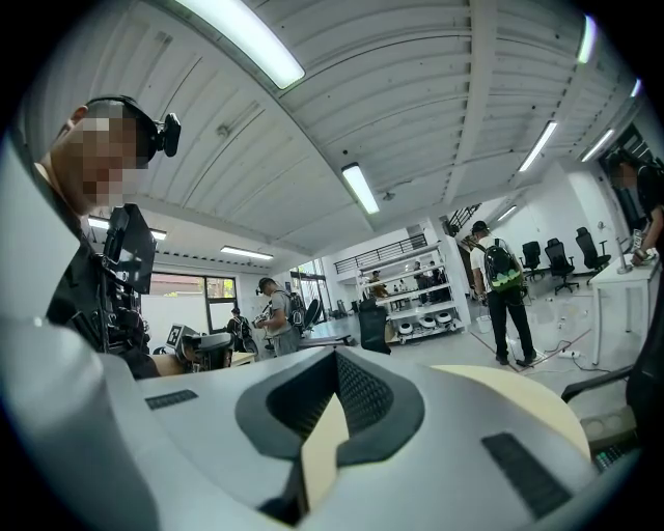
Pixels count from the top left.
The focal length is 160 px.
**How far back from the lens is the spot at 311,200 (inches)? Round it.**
95

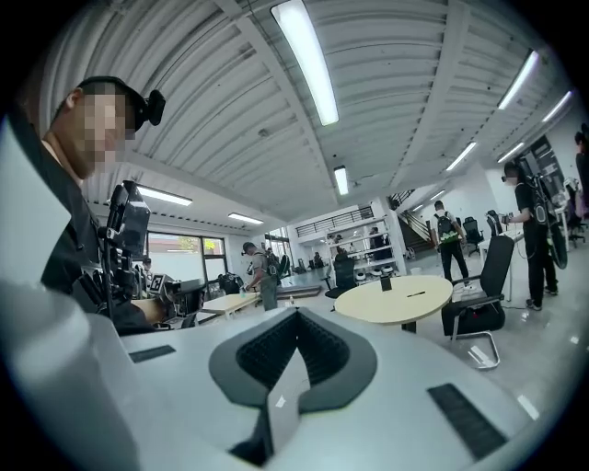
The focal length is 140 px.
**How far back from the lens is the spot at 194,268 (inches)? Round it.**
143

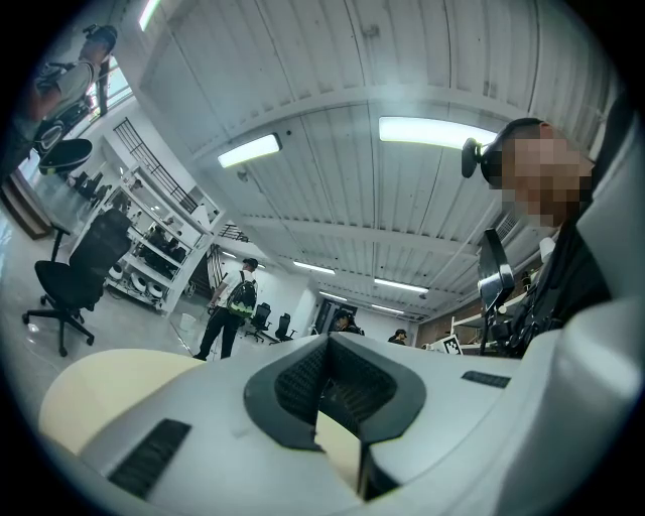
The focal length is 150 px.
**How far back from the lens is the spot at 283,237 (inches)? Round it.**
151

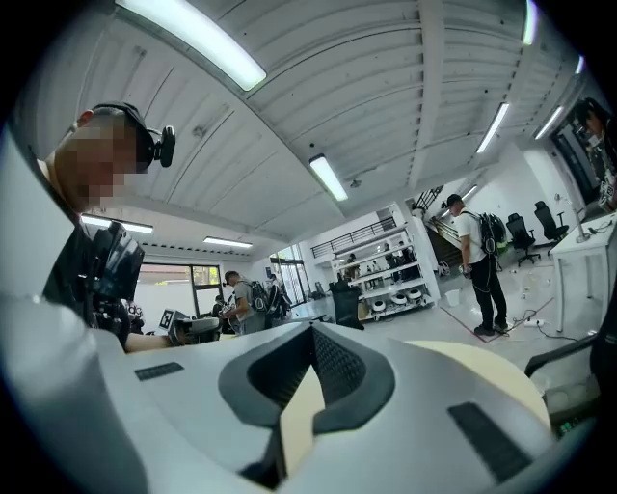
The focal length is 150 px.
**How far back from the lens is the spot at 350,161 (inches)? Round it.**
82

